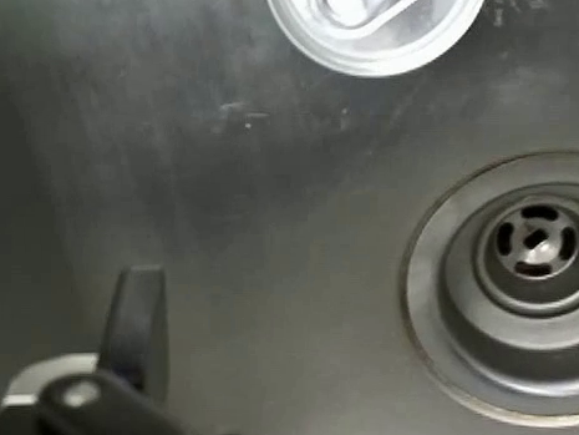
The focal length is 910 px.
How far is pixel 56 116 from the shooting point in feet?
1.103

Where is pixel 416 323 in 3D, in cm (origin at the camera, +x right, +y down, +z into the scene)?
(4.9, 4.1, 35.7)

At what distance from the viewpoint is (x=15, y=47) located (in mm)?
326

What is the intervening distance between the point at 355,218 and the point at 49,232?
11.7 cm

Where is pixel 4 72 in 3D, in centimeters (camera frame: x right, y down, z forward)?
(-10.3, -5.2, 32.5)

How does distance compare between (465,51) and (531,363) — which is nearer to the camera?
(465,51)

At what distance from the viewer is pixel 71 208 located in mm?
349

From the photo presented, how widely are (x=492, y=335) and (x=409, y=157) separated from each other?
8.2 centimetres

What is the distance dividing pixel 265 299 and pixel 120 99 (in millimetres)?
96

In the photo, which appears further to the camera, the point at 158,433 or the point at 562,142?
the point at 562,142

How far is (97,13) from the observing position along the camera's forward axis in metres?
0.322

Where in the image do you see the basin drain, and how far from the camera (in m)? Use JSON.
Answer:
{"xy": [541, 293], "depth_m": 0.355}

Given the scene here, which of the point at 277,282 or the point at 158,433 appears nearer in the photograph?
the point at 158,433

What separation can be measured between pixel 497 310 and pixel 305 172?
0.304 ft

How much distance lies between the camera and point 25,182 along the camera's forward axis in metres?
0.334

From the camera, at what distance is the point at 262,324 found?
36.3cm

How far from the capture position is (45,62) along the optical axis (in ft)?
1.079

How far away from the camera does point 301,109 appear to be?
32.9cm
